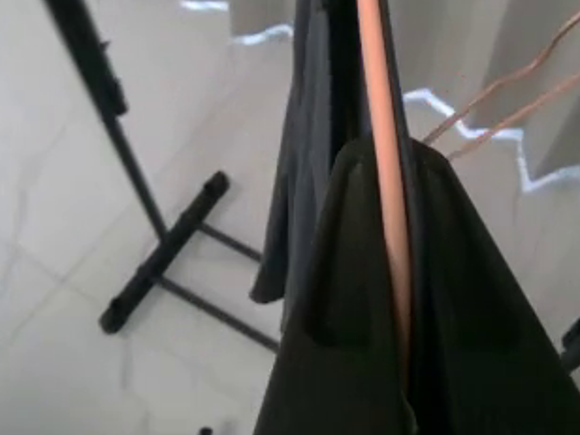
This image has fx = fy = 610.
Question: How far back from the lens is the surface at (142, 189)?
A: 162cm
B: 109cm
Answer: B

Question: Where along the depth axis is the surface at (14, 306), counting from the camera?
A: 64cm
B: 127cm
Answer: B

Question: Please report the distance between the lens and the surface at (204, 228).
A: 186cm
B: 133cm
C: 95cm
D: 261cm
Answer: B

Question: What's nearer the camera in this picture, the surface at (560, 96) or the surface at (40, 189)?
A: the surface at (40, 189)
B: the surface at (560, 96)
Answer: B

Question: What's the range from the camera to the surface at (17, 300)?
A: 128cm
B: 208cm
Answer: A

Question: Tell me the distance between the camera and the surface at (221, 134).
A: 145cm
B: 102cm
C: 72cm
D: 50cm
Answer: A

